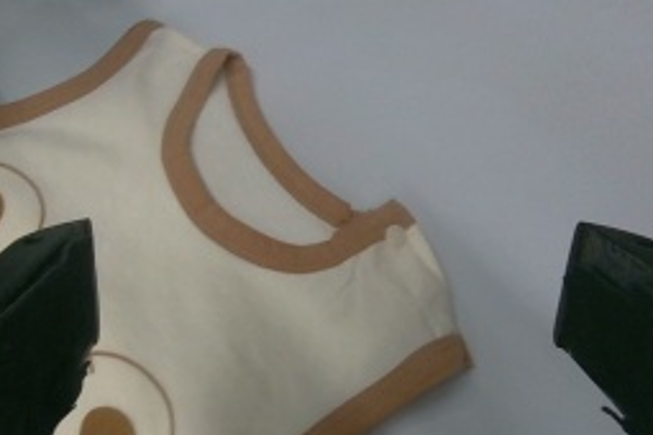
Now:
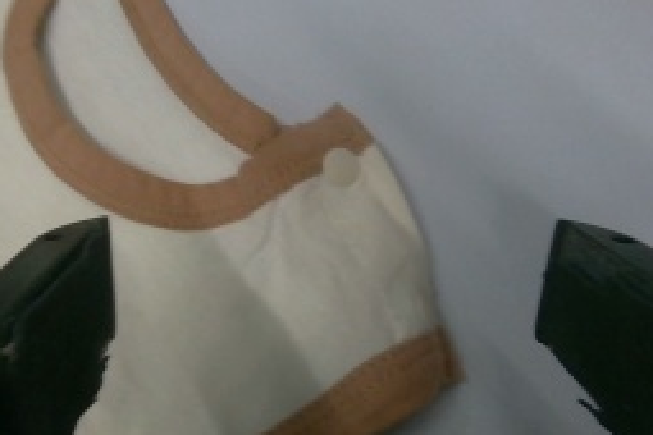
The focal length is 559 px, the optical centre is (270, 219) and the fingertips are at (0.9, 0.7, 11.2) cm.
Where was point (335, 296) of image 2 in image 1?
[397, 312]
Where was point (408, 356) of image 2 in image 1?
[442, 346]
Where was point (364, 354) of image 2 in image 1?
[418, 344]
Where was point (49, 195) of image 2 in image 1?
[202, 249]
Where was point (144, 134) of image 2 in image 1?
[264, 212]
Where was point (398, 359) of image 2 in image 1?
[437, 347]
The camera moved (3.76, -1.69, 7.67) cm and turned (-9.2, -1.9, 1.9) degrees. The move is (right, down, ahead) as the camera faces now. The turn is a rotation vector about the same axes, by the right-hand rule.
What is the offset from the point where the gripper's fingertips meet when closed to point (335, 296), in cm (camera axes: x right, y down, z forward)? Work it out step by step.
Same point in image 1: (397, 312)
Lens distortion: small
With the camera's turn undone = (397, 312) rotated by (9.2, 1.9, -1.9) degrees = (416, 217)
Parallax in x = 416 - 335 = 81 px
Pixels from centre = 416 - 270 = 146 px
Depth = (focal length · move right - pixels from centre · move ahead) / parallax = (559 · 3.76 - 146 · 7.67) / 81 = (2101.84 - 1119.82) / 81 = 982.02 / 81 = 12.1 cm
Right of the camera = (x - centre x) · depth / focal length = (335 - 270) · 12.1 / 559 = 1.4 cm
Down from the camera = (y - centre y) · depth / focal length = (296 - 219) · 12.1 / 559 = 1.7 cm
From the fingertips = (right, down, depth) - fingertips = (1.4, 1.7, 12.1) - (0.9, 0.7, 11.2) = (0.5, 1.0, 0.9) cm
Between the fingers? maybe
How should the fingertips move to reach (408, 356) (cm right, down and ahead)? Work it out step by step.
Same point in image 1: (442, 346)
Lens distortion: small
With the camera's turn undone = (442, 346) rotated by (9.2, 1.9, -1.9) degrees = (461, 249)
Parallax in y = 249 - 356 = -107 px
Pixels from centre = 249 - 219 = 30 px
Depth = (focal length · move down - pixels from centre · move ahead) / parallax = (559 · (-1.69) - 30 · 7.67) / (-107) = (-944.71 - 230.1) / (-107) = -1174.81 / (-107) = 11.0 cm
Right of the camera = (x - centre x) · depth / focal length = (408 - 270) · 11.0 / 559 = 2.7 cm
Down from the camera = (y - centre y) · depth / focal length = (356 - 219) · 11.0 / 559 = 2.7 cm
From the fingertips = (right, down, depth) - fingertips = (2.7, 2.7, 11.0) - (0.9, 0.7, 11.2) = (1.8, 2.0, -0.2) cm
Between the fingers? no
